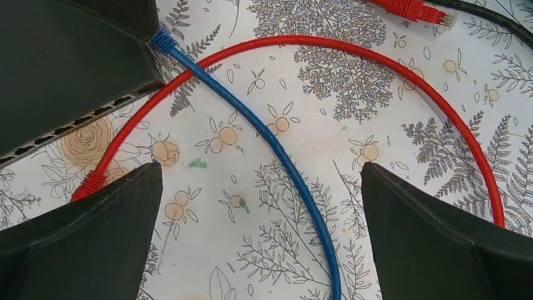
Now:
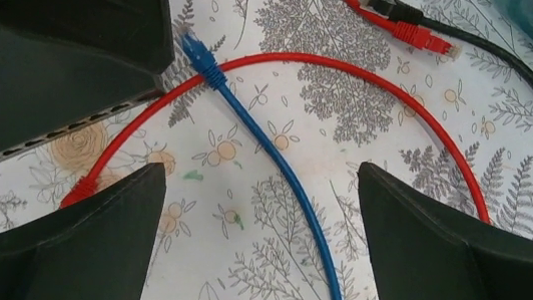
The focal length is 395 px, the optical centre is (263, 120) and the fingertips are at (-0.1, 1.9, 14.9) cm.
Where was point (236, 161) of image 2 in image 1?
[239, 146]
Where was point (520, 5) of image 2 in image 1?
out of view
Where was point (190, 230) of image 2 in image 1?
[198, 216]
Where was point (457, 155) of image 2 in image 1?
[461, 126]
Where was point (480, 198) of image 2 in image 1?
[488, 169]
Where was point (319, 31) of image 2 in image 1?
[312, 13]
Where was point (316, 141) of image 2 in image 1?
[316, 122]
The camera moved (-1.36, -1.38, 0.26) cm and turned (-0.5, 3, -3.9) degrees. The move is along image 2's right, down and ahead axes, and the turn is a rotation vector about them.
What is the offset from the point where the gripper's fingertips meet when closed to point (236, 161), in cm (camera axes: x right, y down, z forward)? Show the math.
Match in image 1: (239, 146)
Lens distortion: small
With the camera's turn undone = (239, 146) rotated by (0.5, -3, 3.9) degrees = (217, 140)
Disparity in y = 140 - 161 = -21 px
Pixels from centre = 140 - 120 = 20 px
Depth = (focal length * move down - pixels from centre * move ahead) / disparity = (395 * (-1.38) - 20 * 0.26) / (-21) = (-545.1 - 5.2) / (-21) = -550.3 / (-21) = 26.2 cm
Right of the camera = (x - centre x) * depth / focal length = (236 - 263) * 26.2 / 395 = -1.8 cm
Down from the camera = (y - centre y) * depth / focal length = (161 - 120) * 26.2 / 395 = 2.7 cm
Offset = (right, down, depth) - fingertips = (-1.8, 2.7, 26.2) - (-0.1, 1.9, 14.9) = (-1.7, 0.8, 11.3) cm
If I closed now, would that point be between the fingertips? no
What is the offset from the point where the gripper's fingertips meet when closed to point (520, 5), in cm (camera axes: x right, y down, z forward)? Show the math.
Match in image 1: out of view, so can't triangulate
Depth by eye ≈ 23.8 cm
Right of the camera ≈ 15.7 cm
Down from the camera ≈ -7.0 cm
Offset = (right, down, depth) - fingertips = (15.7, -7.0, 23.8) - (-0.1, 1.9, 14.9) = (15.8, -8.9, 8.9) cm
If I closed now, would that point be between the fingertips? no
